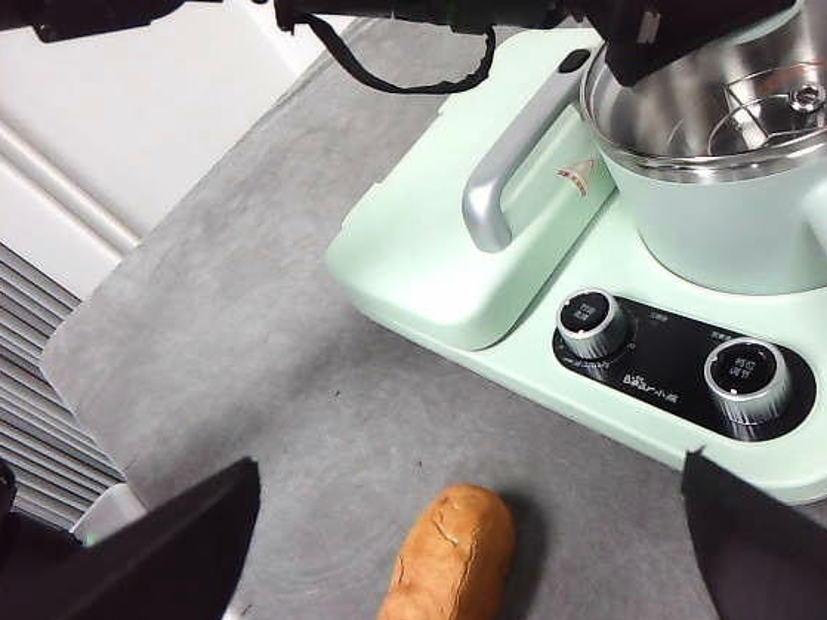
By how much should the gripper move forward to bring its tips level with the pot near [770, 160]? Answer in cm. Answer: 15.9 cm.
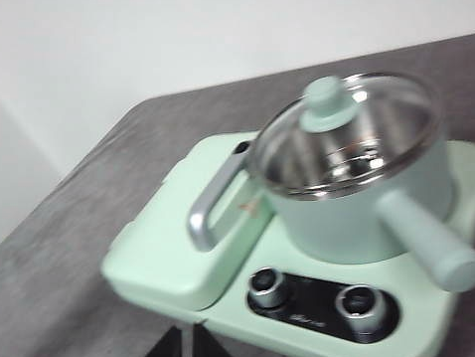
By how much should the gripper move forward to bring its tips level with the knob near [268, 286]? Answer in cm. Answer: 24.2 cm.
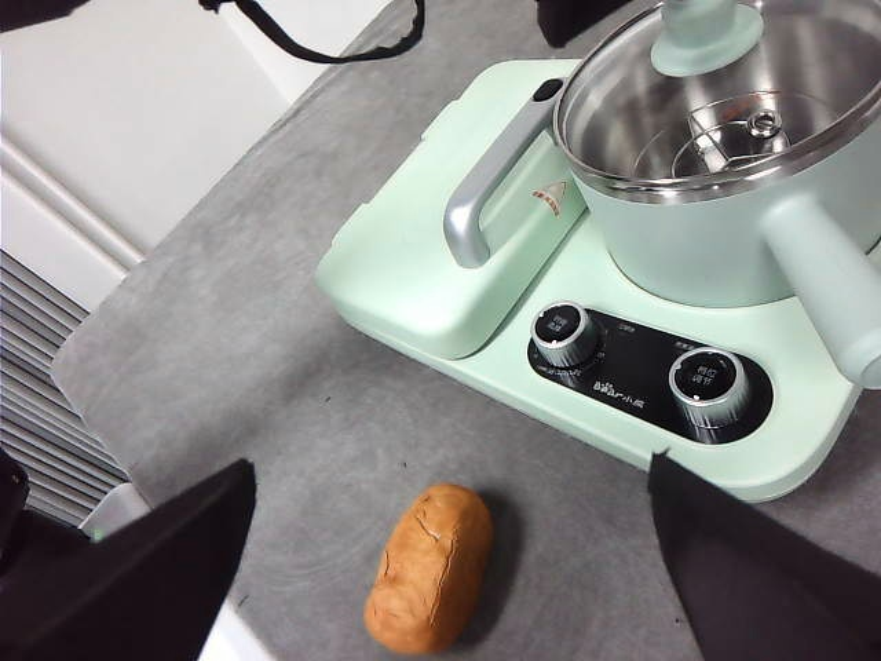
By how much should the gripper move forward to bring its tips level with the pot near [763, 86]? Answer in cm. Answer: 22.0 cm.
